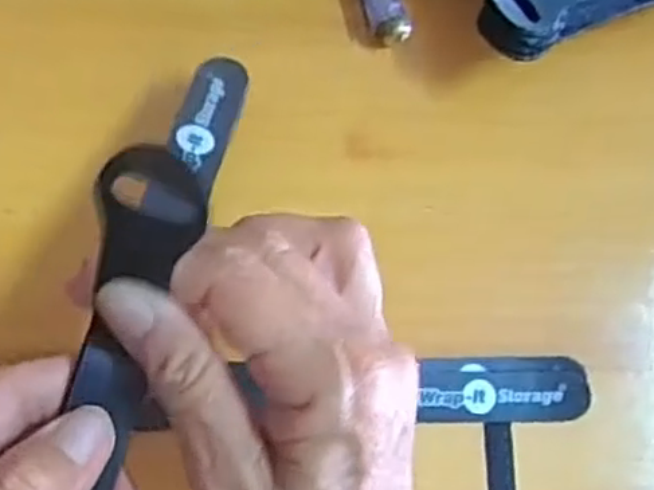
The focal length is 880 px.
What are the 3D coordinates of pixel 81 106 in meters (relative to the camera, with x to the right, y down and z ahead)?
(-0.095, -0.053, 0.341)

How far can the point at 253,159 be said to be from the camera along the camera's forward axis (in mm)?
344

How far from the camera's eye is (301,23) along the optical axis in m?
0.365

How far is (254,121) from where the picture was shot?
35.0cm

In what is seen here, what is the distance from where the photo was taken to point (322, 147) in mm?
354

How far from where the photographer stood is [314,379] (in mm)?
211

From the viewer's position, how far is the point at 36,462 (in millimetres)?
209

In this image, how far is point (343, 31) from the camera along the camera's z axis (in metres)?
0.369

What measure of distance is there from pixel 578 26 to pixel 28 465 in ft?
0.840

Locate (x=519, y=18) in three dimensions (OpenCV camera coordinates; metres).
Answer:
(0.069, -0.082, 0.340)

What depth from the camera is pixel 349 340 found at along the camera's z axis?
223mm

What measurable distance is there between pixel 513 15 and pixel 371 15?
0.185 feet

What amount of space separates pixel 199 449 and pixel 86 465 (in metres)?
0.031

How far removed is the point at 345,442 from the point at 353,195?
6.17 inches

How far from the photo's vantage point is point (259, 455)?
21.5 centimetres

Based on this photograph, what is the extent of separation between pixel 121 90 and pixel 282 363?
174mm

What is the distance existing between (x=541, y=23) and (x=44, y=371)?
0.220 metres

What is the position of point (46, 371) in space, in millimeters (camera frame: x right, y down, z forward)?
(-77, 35, 235)
